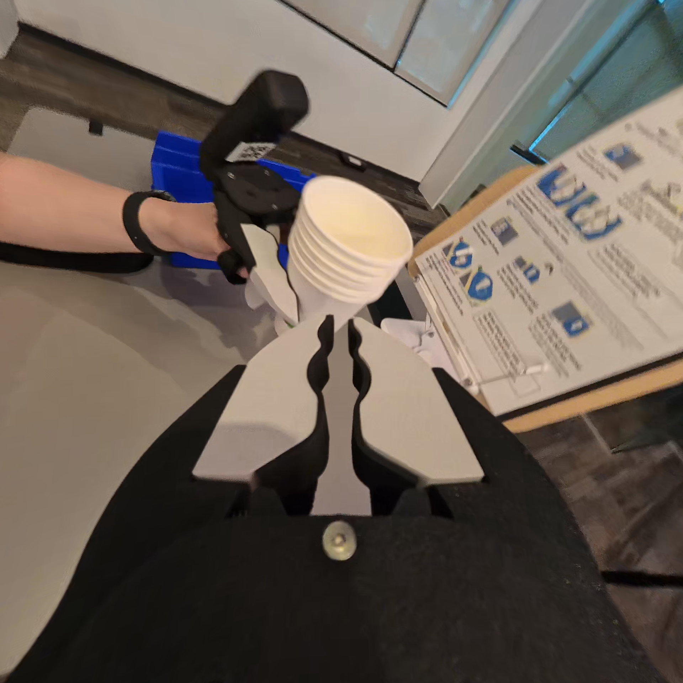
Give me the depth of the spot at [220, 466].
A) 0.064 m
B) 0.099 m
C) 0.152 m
A
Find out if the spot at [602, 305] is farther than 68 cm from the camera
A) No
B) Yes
A
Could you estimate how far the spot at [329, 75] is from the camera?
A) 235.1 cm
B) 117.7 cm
A
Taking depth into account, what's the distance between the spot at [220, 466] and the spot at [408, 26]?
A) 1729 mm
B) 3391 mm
B
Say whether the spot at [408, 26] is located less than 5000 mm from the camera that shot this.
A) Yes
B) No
A
